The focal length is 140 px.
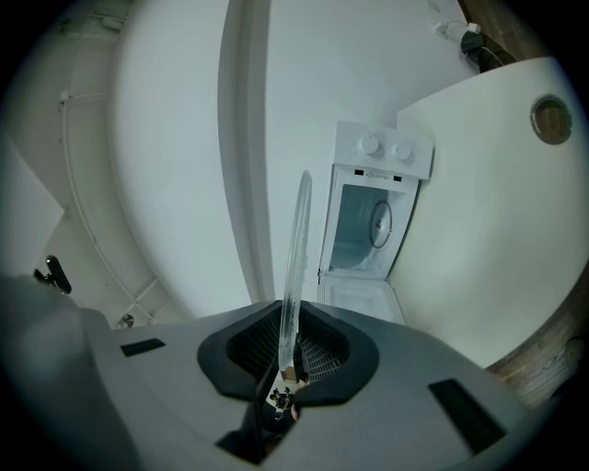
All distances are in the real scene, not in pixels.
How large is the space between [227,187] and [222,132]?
253 millimetres

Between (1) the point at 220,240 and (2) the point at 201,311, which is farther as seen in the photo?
(2) the point at 201,311

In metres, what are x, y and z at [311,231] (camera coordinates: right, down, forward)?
(0.089, -0.019, 0.784)

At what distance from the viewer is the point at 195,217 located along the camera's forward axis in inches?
28.72

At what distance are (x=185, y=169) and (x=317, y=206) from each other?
0.736 meters

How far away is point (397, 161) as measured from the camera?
0.824ft

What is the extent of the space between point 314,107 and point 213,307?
6.239 ft

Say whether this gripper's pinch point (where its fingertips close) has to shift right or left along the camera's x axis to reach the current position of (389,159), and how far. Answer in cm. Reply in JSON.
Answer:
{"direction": "right", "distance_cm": 21.6}

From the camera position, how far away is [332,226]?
384mm

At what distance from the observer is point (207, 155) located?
0.532 meters

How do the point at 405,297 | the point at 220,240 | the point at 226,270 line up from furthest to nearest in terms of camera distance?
the point at 226,270
the point at 220,240
the point at 405,297

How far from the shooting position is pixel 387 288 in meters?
0.388

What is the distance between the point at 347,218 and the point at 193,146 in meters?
0.825

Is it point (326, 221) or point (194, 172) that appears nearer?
point (326, 221)

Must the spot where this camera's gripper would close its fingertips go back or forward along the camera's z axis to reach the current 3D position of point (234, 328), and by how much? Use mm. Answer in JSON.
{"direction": "back", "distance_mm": 43}

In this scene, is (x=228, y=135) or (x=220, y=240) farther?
(x=220, y=240)

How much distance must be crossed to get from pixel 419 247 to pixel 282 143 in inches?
26.36

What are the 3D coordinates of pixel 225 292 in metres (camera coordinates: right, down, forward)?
(-0.612, 0.504, 1.076)

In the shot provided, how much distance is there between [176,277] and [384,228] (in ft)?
6.047

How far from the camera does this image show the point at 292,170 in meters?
0.637

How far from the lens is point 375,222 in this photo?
0.507 meters

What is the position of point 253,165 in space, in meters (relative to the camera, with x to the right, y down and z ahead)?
(-0.218, -0.360, 0.658)

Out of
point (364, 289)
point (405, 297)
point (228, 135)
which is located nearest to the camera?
point (405, 297)

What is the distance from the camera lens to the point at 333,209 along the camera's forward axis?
36.3cm

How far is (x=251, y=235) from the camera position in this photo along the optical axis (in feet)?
2.923

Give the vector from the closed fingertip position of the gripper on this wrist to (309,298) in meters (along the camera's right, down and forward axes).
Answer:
(0.121, 0.474, 0.979)

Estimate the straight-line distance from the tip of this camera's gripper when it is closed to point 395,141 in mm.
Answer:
362
